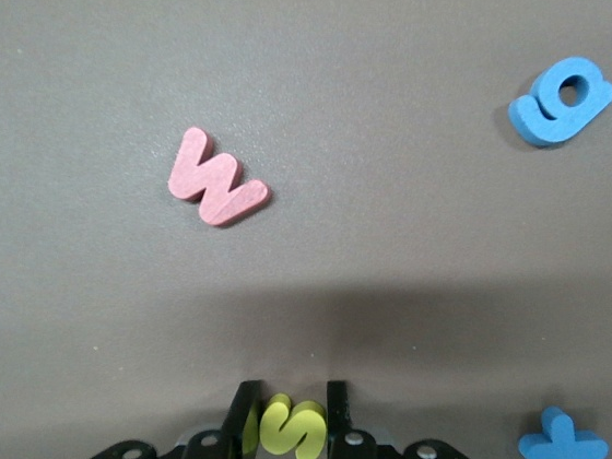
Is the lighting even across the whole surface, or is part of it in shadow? The lighting is uneven, with a soft shadow across the lower part of the surface.
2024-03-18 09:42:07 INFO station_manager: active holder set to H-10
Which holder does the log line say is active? The log line says the active holder is H-10.
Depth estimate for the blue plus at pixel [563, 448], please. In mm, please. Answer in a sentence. The blue plus at pixel [563, 448] has a depth from the camera of 145 millimeters.
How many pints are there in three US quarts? Six pints
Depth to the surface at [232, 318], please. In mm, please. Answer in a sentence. From the viewpoint of this photo, the surface at [232, 318] is 155 millimeters away.
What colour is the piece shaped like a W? The W-shaped piece is pink.
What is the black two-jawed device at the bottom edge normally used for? It is normally used for gripping and picking up objects.
